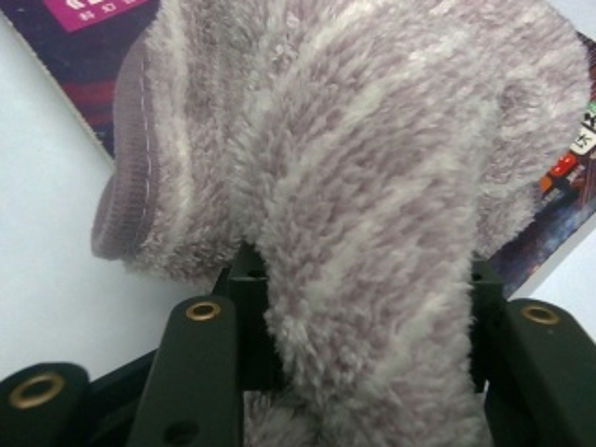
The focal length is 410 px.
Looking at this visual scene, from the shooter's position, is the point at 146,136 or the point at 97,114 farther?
the point at 97,114

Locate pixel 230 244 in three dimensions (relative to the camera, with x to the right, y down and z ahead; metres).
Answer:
(-0.016, 0.005, 0.096)

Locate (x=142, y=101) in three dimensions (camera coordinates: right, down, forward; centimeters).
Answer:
(-3.6, -2.8, 9.3)

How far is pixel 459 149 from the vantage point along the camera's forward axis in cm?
6.0

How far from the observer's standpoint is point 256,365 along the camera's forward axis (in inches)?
3.13

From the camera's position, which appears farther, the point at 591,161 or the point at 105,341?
the point at 591,161

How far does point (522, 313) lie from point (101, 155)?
0.144 m

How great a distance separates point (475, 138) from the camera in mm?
62

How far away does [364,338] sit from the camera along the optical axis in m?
0.062

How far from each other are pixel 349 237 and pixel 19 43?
7.59 inches

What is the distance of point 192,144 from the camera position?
0.303ft

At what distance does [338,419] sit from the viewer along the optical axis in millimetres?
66

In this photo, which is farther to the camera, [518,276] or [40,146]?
[40,146]

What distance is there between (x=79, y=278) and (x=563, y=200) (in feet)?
0.524

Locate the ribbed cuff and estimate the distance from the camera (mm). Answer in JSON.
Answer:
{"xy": [131, 148], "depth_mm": 92}

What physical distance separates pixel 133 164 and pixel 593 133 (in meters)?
0.158

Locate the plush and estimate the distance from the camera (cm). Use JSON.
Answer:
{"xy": [351, 187], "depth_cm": 6.3}

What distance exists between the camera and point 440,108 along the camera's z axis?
0.061 m

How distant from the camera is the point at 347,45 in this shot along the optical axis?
64 millimetres
